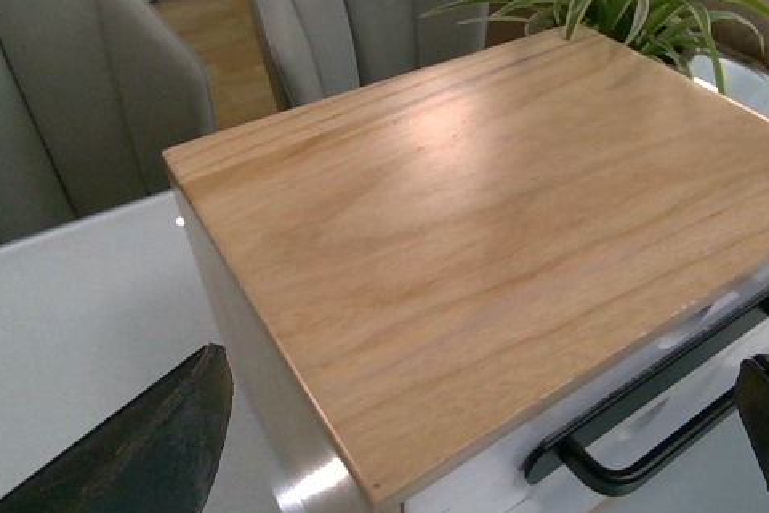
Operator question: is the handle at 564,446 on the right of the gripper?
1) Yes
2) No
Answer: 1
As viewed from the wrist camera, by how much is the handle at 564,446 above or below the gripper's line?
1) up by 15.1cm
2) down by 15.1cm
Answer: 2
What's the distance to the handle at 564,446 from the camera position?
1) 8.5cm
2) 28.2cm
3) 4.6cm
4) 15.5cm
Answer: 2
